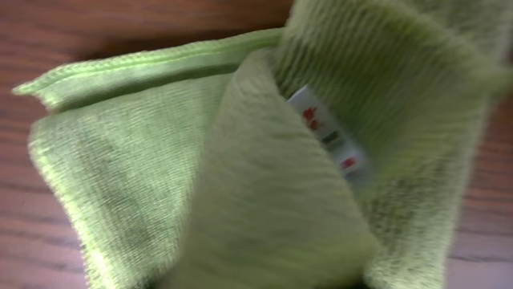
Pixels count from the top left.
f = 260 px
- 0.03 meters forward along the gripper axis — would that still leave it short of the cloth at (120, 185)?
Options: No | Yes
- No
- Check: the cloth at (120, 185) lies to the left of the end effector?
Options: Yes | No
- Yes
